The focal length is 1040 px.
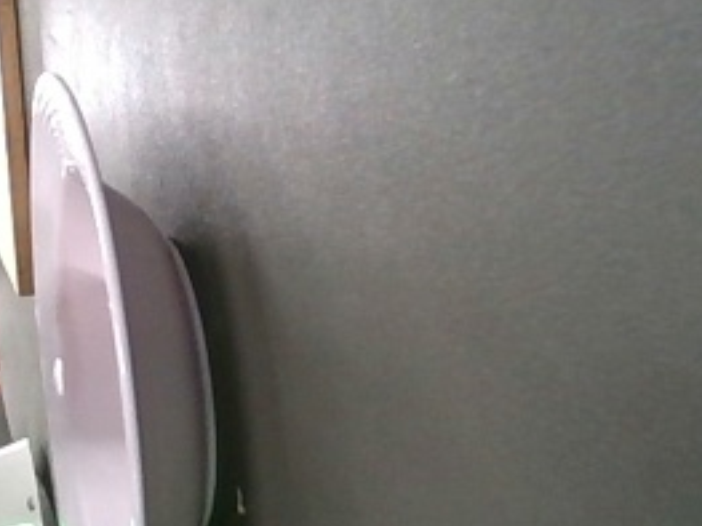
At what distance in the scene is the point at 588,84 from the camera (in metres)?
0.13

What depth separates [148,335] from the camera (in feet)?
0.90

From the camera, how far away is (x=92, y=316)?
1.316ft

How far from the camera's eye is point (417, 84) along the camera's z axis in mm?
173

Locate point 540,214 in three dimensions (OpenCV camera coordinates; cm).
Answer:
(2.5, -0.6, 14.3)

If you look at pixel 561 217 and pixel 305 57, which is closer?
pixel 561 217

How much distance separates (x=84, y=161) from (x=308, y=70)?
0.281 feet

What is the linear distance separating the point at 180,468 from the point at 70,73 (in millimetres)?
294

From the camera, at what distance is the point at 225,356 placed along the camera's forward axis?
29.4cm

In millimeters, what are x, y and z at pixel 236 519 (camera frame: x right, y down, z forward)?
(-34, 75, 297)

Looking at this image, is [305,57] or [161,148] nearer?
[305,57]

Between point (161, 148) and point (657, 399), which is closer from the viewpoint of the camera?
point (657, 399)

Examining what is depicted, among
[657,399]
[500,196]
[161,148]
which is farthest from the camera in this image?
[161,148]

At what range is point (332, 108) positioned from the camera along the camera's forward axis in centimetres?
20.7

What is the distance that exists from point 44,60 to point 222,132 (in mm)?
387

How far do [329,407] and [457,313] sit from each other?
62 mm

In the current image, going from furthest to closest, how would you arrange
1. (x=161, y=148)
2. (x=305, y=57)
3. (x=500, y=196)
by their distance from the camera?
(x=161, y=148)
(x=305, y=57)
(x=500, y=196)

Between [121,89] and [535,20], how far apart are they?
11.20 inches

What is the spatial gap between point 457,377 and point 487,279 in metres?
0.02

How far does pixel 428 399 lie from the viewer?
178 mm

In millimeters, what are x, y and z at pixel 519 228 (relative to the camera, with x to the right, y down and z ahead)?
(23, -5, 148)

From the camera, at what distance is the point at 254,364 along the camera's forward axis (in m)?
0.27

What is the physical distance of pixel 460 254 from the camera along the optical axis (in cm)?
16.3
